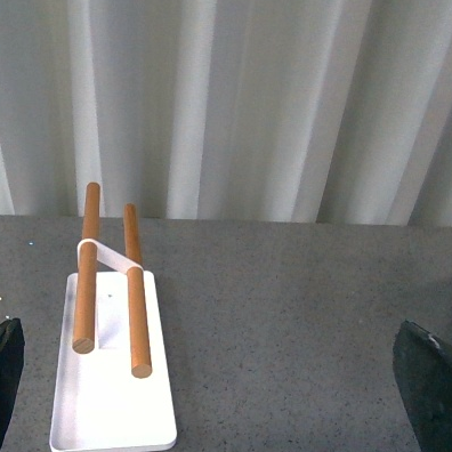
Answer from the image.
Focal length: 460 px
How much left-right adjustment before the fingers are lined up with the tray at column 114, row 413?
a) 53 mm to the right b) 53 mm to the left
b
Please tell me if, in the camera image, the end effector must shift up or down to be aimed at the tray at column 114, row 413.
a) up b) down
b
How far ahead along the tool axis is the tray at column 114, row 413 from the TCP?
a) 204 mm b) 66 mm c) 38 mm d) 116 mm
a
